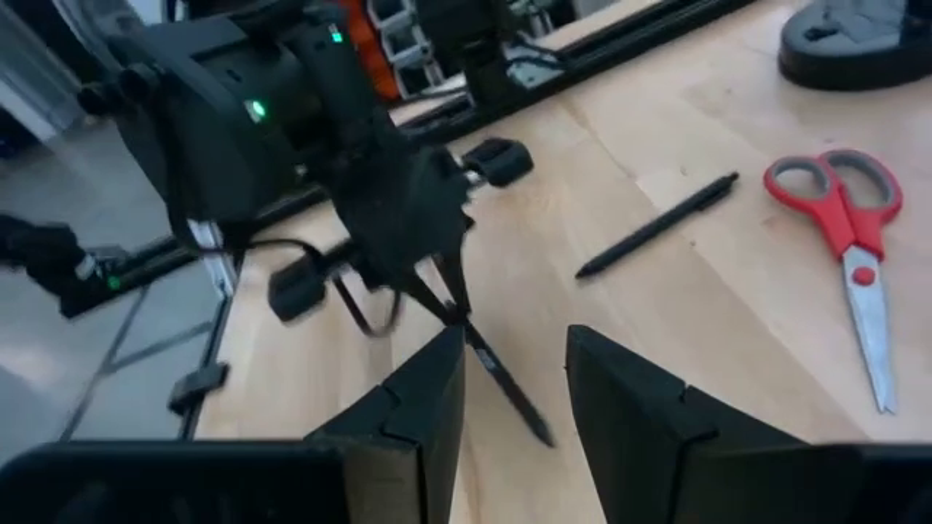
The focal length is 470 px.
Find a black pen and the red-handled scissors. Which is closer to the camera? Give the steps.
Black pen: pixel (717, 189), depth ≈ 34.9 cm
Red-handled scissors: pixel (852, 223), depth ≈ 28.4 cm
Comparison: 28.4 < 34.9
Closer: red-handled scissors
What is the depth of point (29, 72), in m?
4.547
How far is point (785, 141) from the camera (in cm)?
36.4
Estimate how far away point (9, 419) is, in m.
2.125
